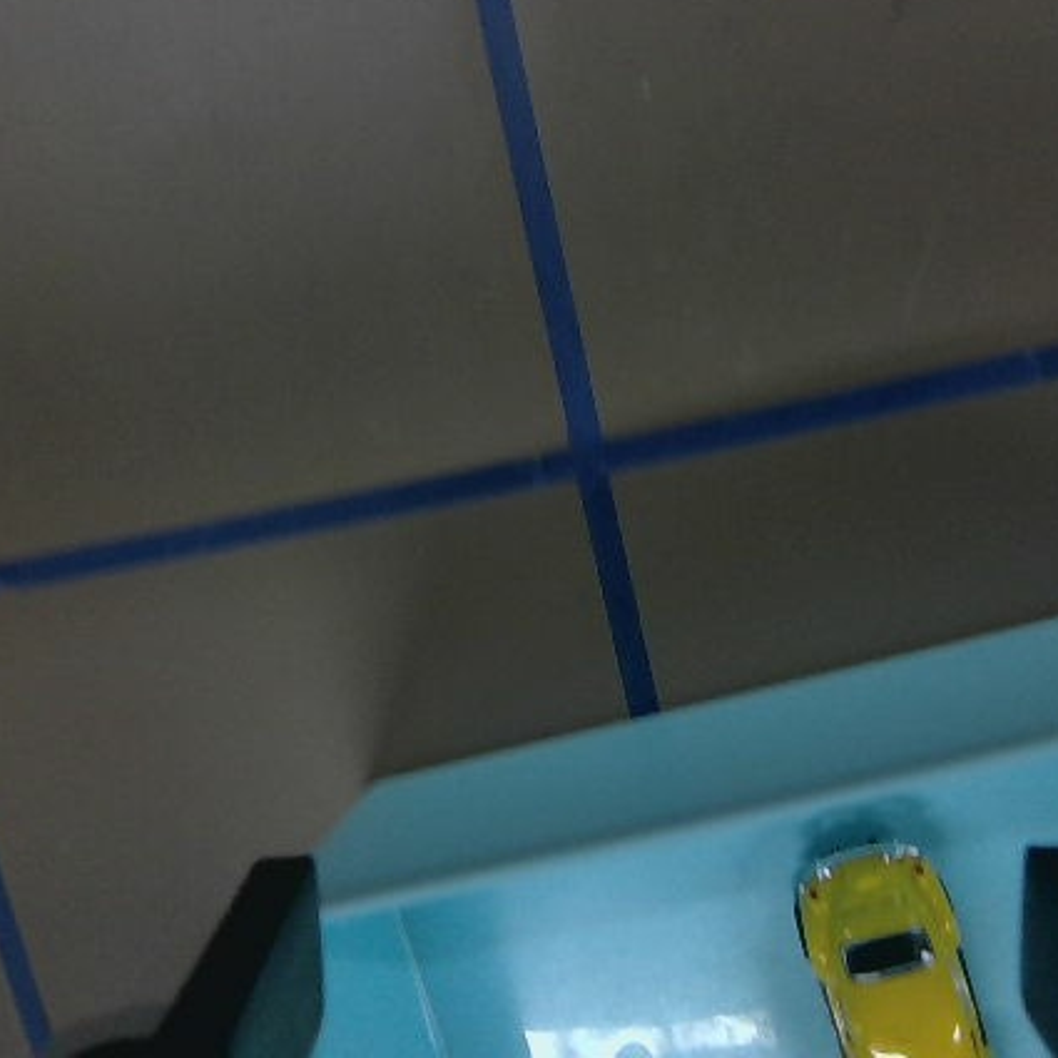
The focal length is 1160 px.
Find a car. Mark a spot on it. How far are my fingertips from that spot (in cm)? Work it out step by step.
Where the fingertips would meet: pixel (662, 877), depth ≈ 16.0 cm
Car: pixel (875, 909), depth ≈ 34.3 cm
Ahead = object depth - fingertip depth = 34.3 - 16.0 = 18.3 cm
Right of the fingertips ≈ 7.6 cm
Down from the fingertips ≈ 7.6 cm
Distance = √(ahead² + right² + down²) = √(18.3² + 7.6² + 7.6²) = 21.2 cm
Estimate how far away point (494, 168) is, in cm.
35.2
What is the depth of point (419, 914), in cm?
39.3
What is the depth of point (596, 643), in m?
0.37
